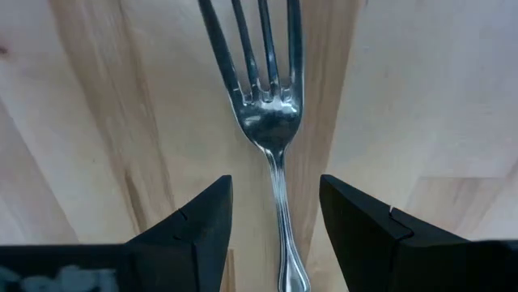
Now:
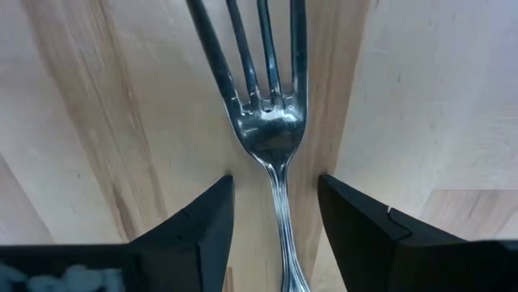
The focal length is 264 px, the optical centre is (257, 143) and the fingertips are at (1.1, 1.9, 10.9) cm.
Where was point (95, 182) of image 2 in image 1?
[109, 168]
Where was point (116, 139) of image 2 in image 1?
[130, 127]
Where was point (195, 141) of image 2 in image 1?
[201, 129]
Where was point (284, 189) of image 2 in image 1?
[282, 175]
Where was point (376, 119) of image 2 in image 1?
[366, 111]
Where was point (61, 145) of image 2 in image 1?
[80, 133]
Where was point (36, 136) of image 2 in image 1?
[57, 124]
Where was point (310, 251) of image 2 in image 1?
[306, 236]
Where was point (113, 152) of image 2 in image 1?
[126, 139]
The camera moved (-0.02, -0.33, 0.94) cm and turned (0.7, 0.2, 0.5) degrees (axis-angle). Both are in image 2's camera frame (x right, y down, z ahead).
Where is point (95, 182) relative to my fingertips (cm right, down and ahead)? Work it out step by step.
Same point in image 1: (109, 168)
Lens distortion: small
With the camera's turn undone = (109, 168) rotated by (-0.7, -0.2, -0.5) degrees = (108, 173)
Shift in x = 108 − 95 = 13 px
Pixels from centre = 108 − 257 = -149 px
Depth = (focal length × move right − pixels from centre × move ahead) ÷ shift = (264 × (-0.02) − (-149) × 0.94) ÷ 13 = (-5.28 − (-140.06)) ÷ 13 = 134.78 ÷ 13 = 10.4 cm
Right of the camera = (x − centre x) × depth ÷ focal length = (95 − 257) × 10.4 ÷ 264 = -6.4 cm
Down from the camera = (y − centre y) × depth ÷ focal length = (182 − 143) × 10.4 ÷ 264 = 1.5 cm
Offset = (right, down, depth) − fingertips = (-6.4, 1.5, 10.4) − (1.1, 1.9, 10.9) = (-7.5, -0.4, -0.5) cm
Between the fingers? no
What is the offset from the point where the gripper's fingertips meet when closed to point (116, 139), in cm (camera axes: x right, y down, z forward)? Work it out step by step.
Same point in image 1: (130, 127)
Lens distortion: small
With the camera's turn undone = (130, 127) rotated by (-0.7, -0.2, -0.5) degrees = (129, 131)
Shift in x = 129 − 116 = 13 px
Pixels from centre = 129 − 257 = -128 px
Depth = (focal length × move right − pixels from centre × move ahead) ÷ shift = (264 × (-0.02) − (-128) × 0.94) ÷ 13 = (-5.28 − (-120.32)) ÷ 13 = 115.04 ÷ 13 = 8.8 cm
Right of the camera = (x − centre x) × depth ÷ focal length = (116 − 257) × 8.8 ÷ 264 = -4.7 cm
Down from the camera = (y − centre y) × depth ÷ focal length = (139 − 143) × 8.8 ÷ 264 = -0.1 cm
Offset = (right, down, depth) − fingertips = (-4.7, -0.1, 8.8) − (1.1, 1.9, 10.9) = (-5.8, -2.0, -2.1) cm
Between the fingers? no
